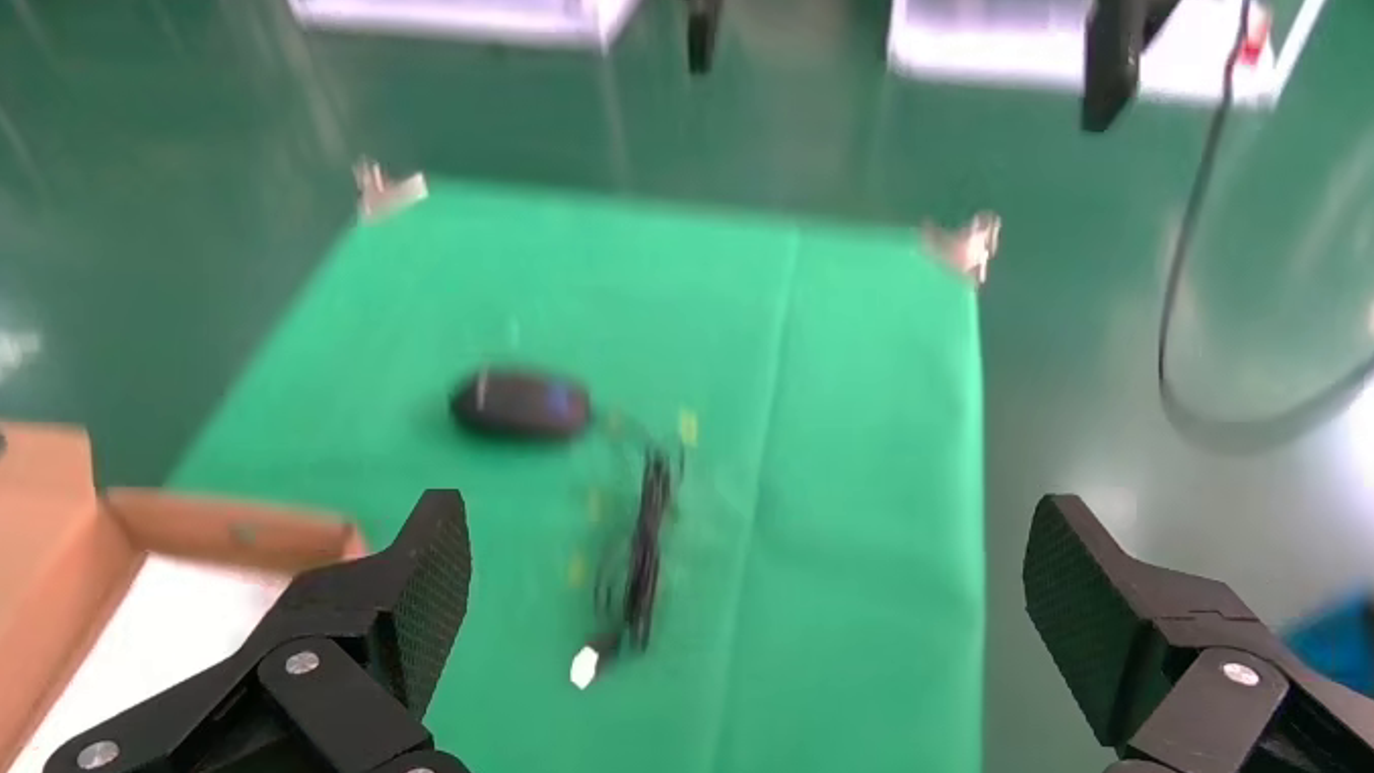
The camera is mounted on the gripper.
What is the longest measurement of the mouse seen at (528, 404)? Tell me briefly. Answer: Taking its longest dimension, the mouse seen at (528, 404) measures about 10.4 cm.
